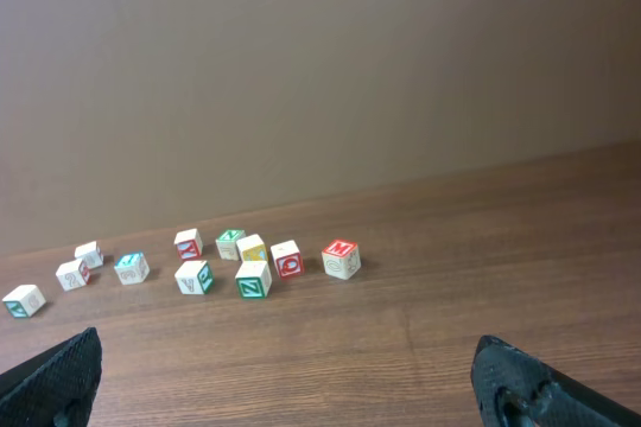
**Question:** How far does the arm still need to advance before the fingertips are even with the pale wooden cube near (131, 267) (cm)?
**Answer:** 34.5

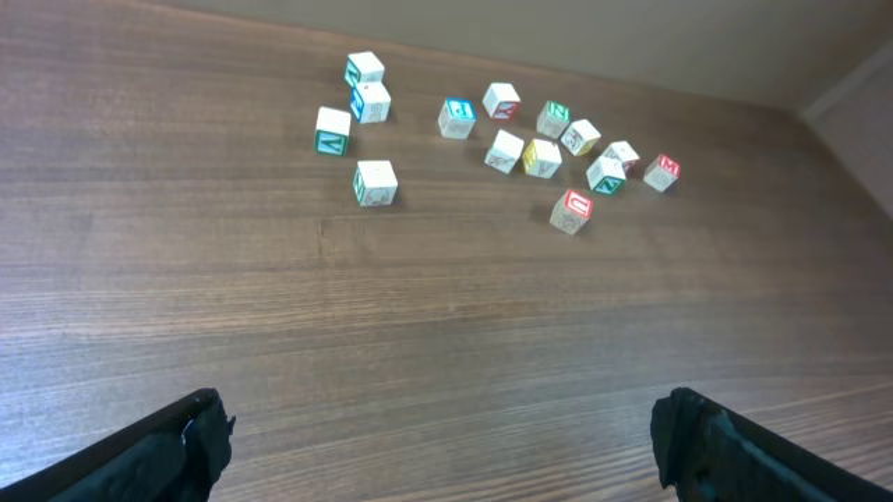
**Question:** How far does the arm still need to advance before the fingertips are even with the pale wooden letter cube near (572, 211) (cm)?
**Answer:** 36.1

